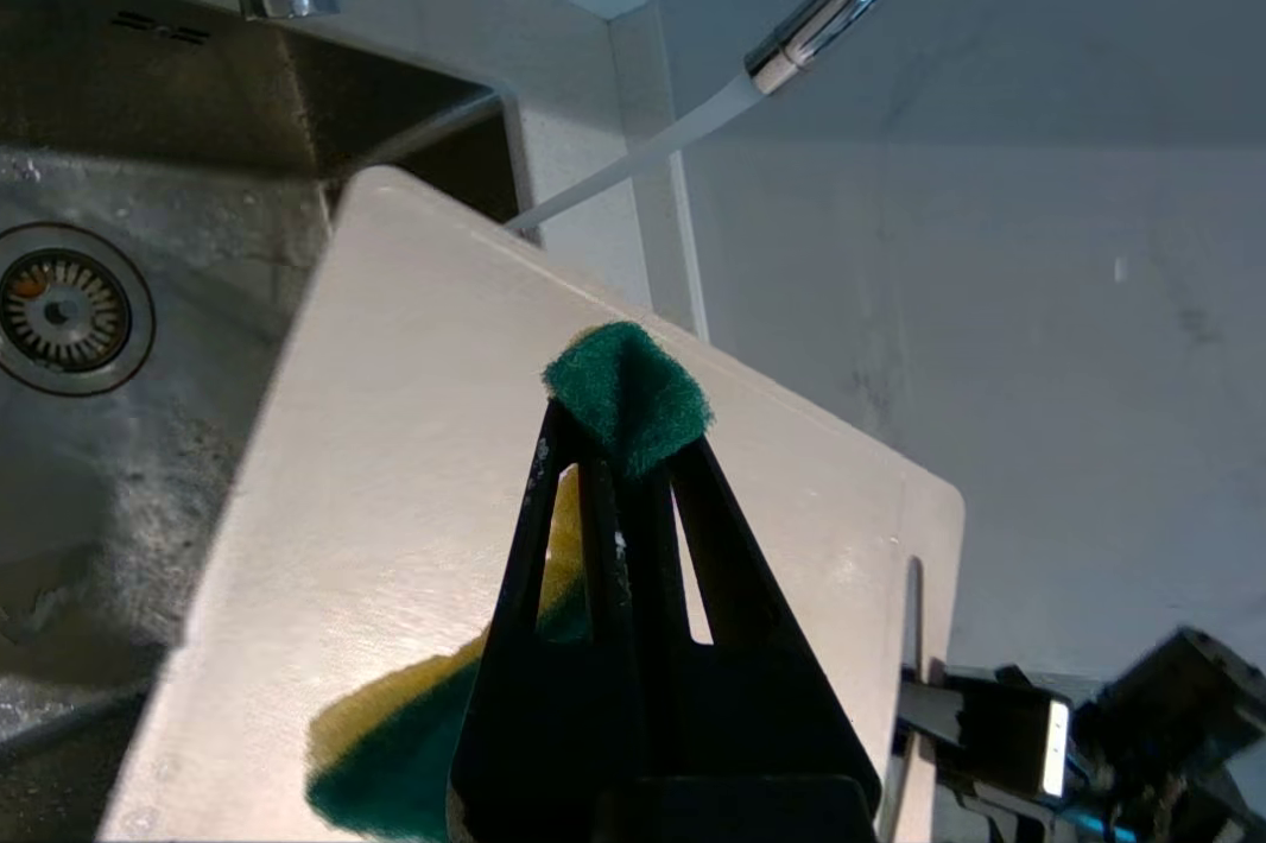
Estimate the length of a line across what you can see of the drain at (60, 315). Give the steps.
Physical size: about 11.5 cm
Endpoints: (60, 224), (60, 393)
Apparent size = 393 - 224 = 169 px
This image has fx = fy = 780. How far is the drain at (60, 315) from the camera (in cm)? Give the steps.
Distance from the camera = focal length * physical size / apparent size = 780 * 11.5 / 169 = 53.1 cm
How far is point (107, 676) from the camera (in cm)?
51.4
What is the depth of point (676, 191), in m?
0.699
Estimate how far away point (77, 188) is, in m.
0.535
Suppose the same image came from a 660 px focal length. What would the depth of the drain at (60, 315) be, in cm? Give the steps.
Distance from the camera = focal length * physical size / apparent size = 660 * 11.5 / 169 = 44.9 cm
